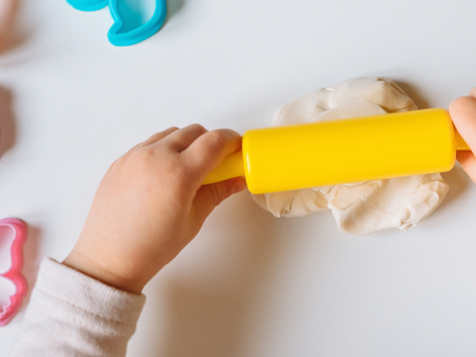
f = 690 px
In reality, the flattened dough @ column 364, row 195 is 102 millimeters wide.
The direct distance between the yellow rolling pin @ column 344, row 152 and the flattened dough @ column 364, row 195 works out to 51 millimeters.
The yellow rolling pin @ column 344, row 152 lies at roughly 344 millimeters from the camera.
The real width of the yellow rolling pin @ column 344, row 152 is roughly 31 millimeters.
